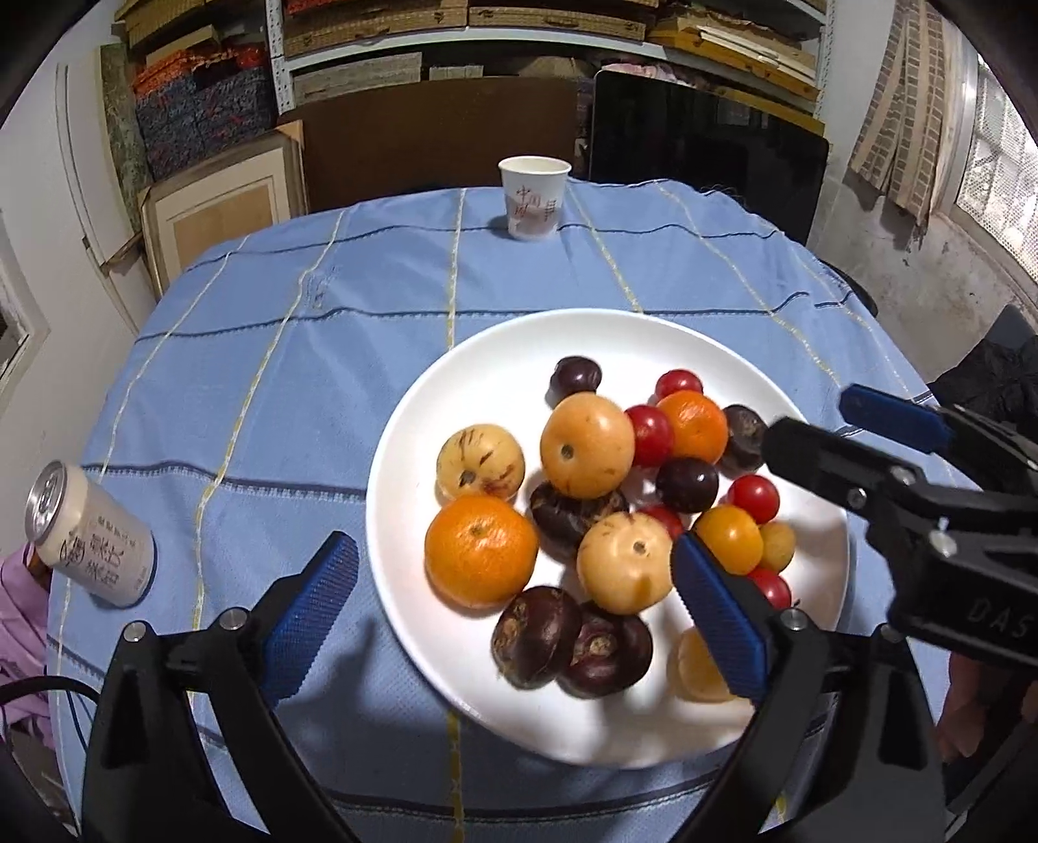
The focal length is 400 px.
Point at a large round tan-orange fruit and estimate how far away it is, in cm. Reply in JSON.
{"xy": [589, 437], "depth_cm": 15.5}
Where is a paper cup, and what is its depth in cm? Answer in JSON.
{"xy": [531, 179], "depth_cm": 33.1}
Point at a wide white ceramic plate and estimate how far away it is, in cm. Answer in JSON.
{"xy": [495, 376], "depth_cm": 23.5}
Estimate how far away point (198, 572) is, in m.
0.169
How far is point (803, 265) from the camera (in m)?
0.395
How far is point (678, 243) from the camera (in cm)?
40.6
